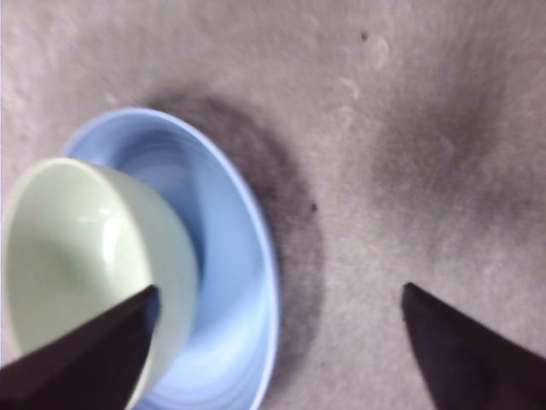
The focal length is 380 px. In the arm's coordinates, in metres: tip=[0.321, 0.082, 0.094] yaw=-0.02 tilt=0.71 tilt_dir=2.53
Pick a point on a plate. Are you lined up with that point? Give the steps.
Plate: pixel (230, 282)
Where the gripper would land if it went straight down: (362, 270)
Offset right in the picture ≈ -0.074 m
Offset up in the picture ≈ -0.014 m
Picture right, in the arm's axes = (cos(yaw), sin(yaw)) = (cos(-0.02), sin(-0.02)) = (1.000, -0.020)
Picture up, in the arm's axes = (-sin(yaw), cos(yaw)) = (0.020, 1.000)
Move = offset right * picture right + offset up * picture up = -0.074 * (1.000, -0.020) + (-0.014) * (0.020, 1.000) = (-0.074, -0.013) m
New position = tip + move = (0.321, 0.082) + (-0.074, -0.013) = (0.247, 0.069) m
Length of the move = sqrt((-0.074)^2 + (-0.013)^2) = 0.075 m
Lined up (within 0.02 m)? 0.075 >= 0.02, so no
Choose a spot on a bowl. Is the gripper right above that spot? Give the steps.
Bowl: pixel (77, 248)
Where the gripper would land if it went straight down: (362, 270)
Offset right in the picture ≈ -0.187 m
Offset up in the picture ≈ -0.002 m
Picture right, in the arm's axes = (cos(yaw), sin(yaw)) = (cos(-0.02), sin(-0.02)) = (1.000, -0.020)
Picture up, in the arm's axes = (-sin(yaw), cos(yaw)) = (0.020, 1.000)
Move = offset right * picture right + offset up * picture up = -0.187 * (1.000, -0.020) + (-0.002) * (0.020, 1.000) = (-0.187, 0.002) m
New position = tip + move = (0.321, 0.082) + (-0.187, 0.002) = (0.134, 0.084) m
Length of the move = sqrt((-0.187)^2 + 0.002^2) = 0.187 m
Lined up (within 0.02 m)? 0.187 >= 0.02, so no
